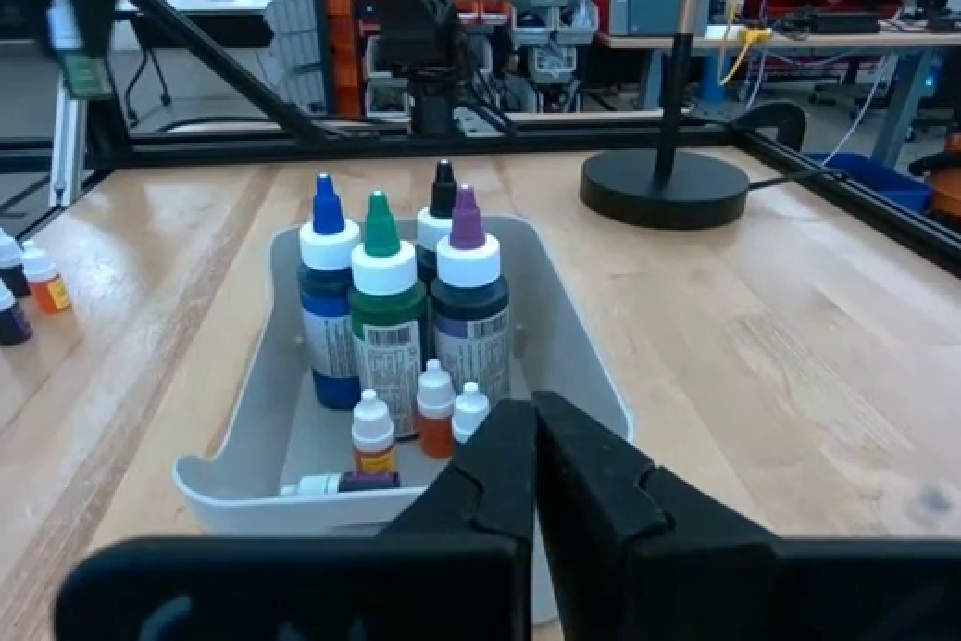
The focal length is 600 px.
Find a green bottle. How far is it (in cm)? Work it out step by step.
Location: (389, 306)
Edge pixels: (352, 314), (426, 314)
Span in pixels = 426 - 352 = 74 px
Real span ~ 3.1 cm
Distance = focal length * real span / span in pixels = 600 * 3.1 / 74 = 25.1 cm
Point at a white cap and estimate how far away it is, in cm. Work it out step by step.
Location: (473, 397)
Edge pixels: (455, 439), (479, 391)
Span in pixels = sqrt((479 - 455)**2 + (439 - 391)**2) = 54 px
Real span ~ 2.3 cm
Distance = focal length * real span / span in pixels = 600 * 2.3 / 54 = 25.6 cm
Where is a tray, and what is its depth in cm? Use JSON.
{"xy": [287, 443], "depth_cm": 28.5}
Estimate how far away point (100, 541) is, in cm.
24.5
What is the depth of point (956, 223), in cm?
233.3
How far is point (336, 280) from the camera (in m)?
0.266
